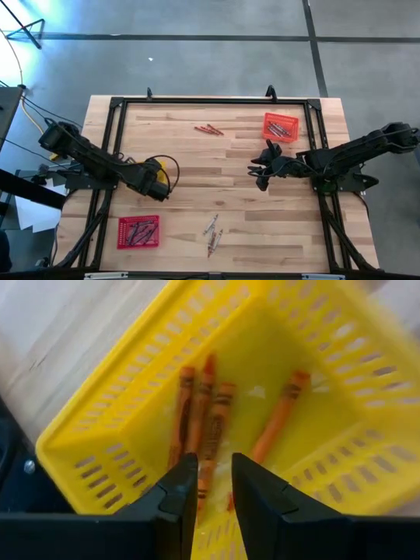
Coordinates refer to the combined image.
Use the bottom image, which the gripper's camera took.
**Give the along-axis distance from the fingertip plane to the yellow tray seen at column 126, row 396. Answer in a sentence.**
The yellow tray seen at column 126, row 396 lies ahead of the gripper tips, along the gripper axis, by 4.2cm.

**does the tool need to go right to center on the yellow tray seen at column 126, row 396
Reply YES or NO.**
NO

